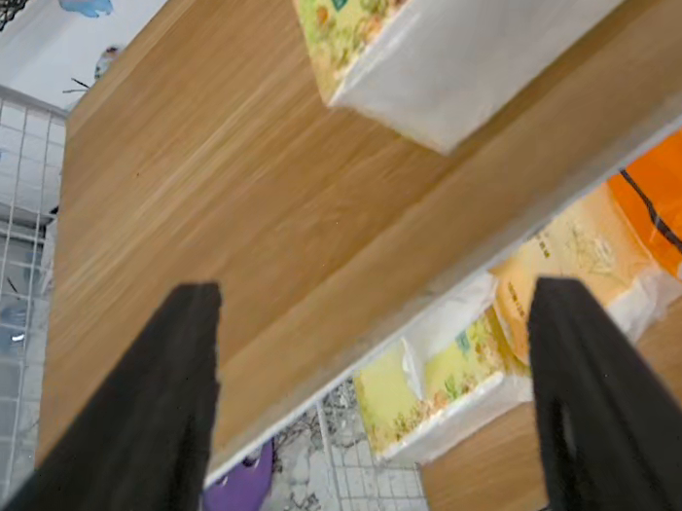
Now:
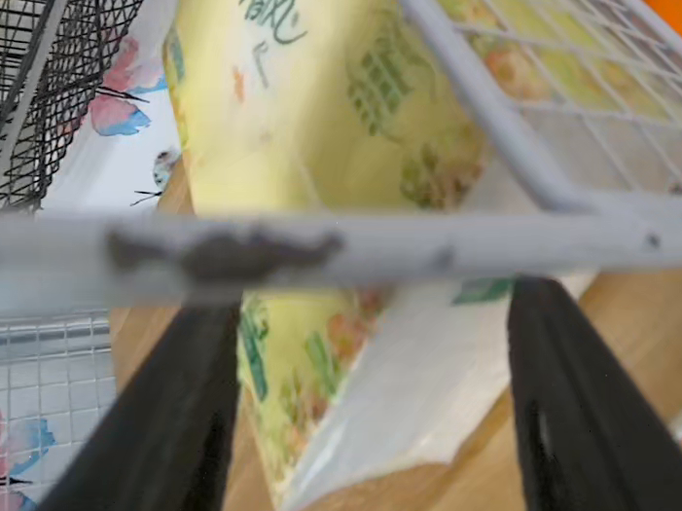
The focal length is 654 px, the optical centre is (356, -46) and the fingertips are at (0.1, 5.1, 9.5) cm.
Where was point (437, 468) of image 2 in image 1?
[435, 160]
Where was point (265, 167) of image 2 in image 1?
out of view
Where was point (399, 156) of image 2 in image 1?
out of view
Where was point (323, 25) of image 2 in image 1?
out of view
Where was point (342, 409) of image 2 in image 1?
out of view
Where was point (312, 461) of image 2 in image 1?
[381, 46]
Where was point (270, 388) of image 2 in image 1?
out of view
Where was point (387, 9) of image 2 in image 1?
out of view
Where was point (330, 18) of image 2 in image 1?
out of view
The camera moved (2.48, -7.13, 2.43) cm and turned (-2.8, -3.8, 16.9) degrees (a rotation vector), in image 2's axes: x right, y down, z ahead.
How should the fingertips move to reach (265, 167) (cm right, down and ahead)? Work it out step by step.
Same point in image 1: out of view, so can't triangulate
Depth by eye ≈ 12.8 cm
Right of the camera ≈ -1.8 cm
Down from the camera ≈ 3.9 cm
From the fingertips = (right, down, depth) - fingertips = (-1.8, 3.9, 12.8) - (0.1, 5.1, 9.5) = (-1.9, -1.2, 3.3) cm
Between the fingers? no
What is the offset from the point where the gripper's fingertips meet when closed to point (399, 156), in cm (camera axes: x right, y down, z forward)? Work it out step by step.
Same point in image 1: out of view, so can't triangulate
Depth by eye ≈ 9.8 cm
Right of the camera ≈ 0.6 cm
Down from the camera ≈ 2.8 cm
From the fingertips = (right, down, depth) - fingertips = (0.6, 2.8, 9.8) - (0.1, 5.1, 9.5) = (0.5, -2.3, 0.3) cm
Between the fingers? no
